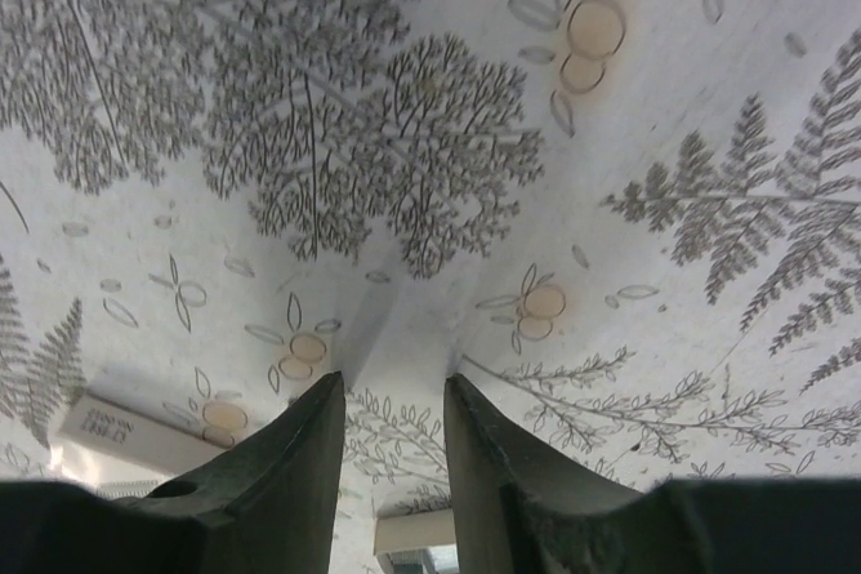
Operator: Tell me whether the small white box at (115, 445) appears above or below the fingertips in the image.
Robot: below
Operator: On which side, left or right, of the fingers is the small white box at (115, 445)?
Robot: left
